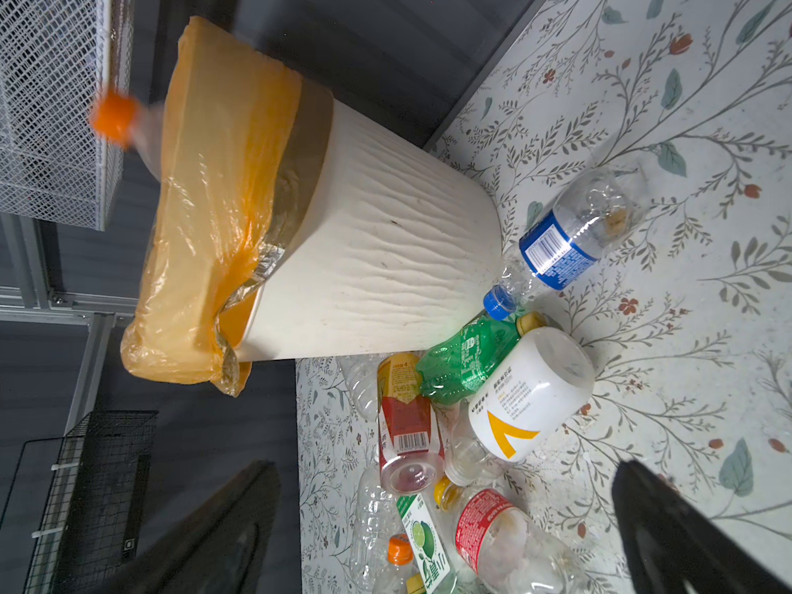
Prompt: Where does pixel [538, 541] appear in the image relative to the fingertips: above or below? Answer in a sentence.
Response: In the image, pixel [538, 541] is below the fingertips.

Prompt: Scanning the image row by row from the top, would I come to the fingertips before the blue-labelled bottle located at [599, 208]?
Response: No.

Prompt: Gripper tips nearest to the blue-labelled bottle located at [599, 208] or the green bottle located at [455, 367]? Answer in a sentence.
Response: Of the blue-labelled bottle located at [599, 208] and the green bottle located at [455, 367], the one the claw is nearest to is the blue-labelled bottle.

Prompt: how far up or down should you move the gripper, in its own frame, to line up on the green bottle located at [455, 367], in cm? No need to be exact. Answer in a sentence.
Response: The gripper's vertical error to the green bottle located at [455, 367], expressed in its own frame, is 16cm down.

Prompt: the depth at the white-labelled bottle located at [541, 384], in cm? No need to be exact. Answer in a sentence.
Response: The camera sees the white-labelled bottle located at [541, 384] at a depth of 25cm.

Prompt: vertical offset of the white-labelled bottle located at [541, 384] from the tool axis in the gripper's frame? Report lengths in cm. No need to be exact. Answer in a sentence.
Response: The up/down move of the end effector in its own frame that lines it up with the white-labelled bottle located at [541, 384] is 9cm down.

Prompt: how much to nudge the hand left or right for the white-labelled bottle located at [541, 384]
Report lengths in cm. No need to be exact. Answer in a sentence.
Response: The left-right offset of the white-labelled bottle located at [541, 384] with respect to the end effector is 7cm right.

